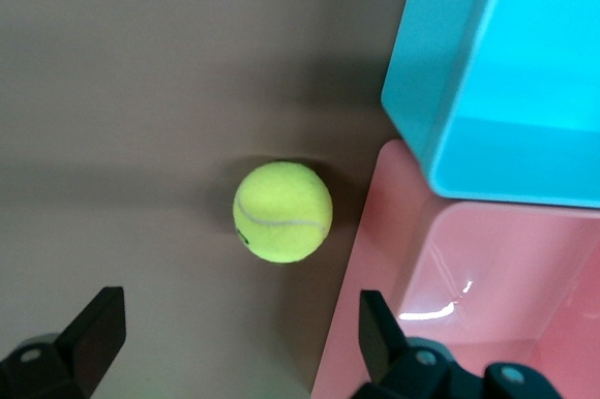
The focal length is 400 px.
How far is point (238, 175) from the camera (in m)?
0.293
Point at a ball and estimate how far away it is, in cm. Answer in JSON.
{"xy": [281, 212], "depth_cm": 24.6}
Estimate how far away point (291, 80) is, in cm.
26.5
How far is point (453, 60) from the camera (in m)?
0.178
